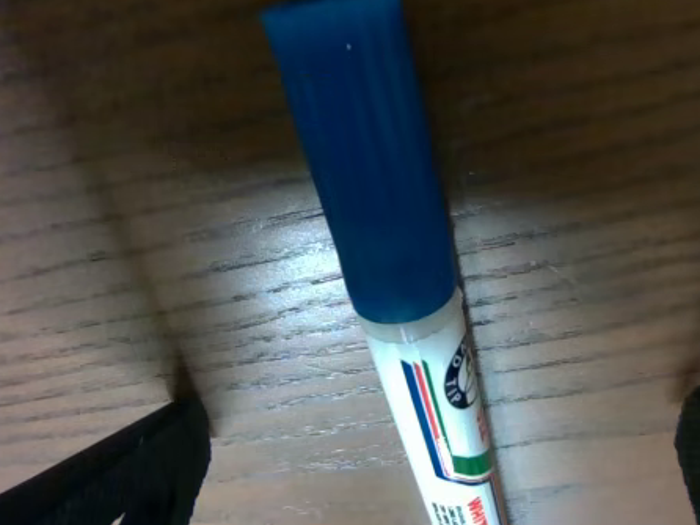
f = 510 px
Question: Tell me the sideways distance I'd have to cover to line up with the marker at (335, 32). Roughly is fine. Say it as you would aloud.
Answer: Left by nine millimetres

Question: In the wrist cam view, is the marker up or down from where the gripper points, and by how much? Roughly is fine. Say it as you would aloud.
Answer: Up by seventy millimetres

